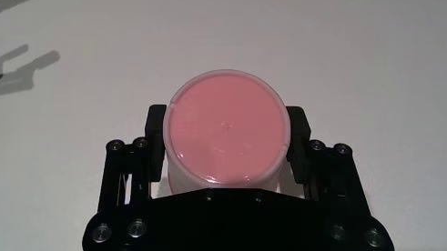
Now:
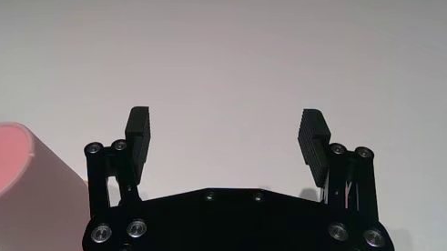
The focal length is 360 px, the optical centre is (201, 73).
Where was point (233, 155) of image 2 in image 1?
[433, 140]
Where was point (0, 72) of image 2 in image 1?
out of view
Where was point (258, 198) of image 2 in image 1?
on the gripper
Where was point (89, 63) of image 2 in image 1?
out of view
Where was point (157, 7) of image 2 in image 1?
out of view
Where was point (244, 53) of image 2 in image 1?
[445, 8]
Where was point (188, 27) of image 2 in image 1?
out of view
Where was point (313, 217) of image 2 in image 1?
on the gripper
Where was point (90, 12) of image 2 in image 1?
out of view
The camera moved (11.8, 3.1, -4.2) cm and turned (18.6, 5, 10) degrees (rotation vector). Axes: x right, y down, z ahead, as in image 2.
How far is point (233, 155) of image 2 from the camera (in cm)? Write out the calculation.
Same point in image 1: (433, 140)
Lens distortion: small
Corrected for the turn = (433, 140) rotated by (-18.6, -5, -10) degrees = (430, 222)
Disparity in x = 430 - 233 = 197 px
Pixels from centre = 430 - 201 = 229 px
Depth = (focal length · move right - pixels from centre · move ahead) / disparity = (360 · 11.8 - 229 · (-4.2)) / 197 = (4248 - (-961.8)) / 197 = 5209.8 / 197 = 26.4 cm
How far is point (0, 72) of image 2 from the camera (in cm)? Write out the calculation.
Same point in image 1: out of view, so can't triangulate
Estimated depth ≈ 37.4 cm
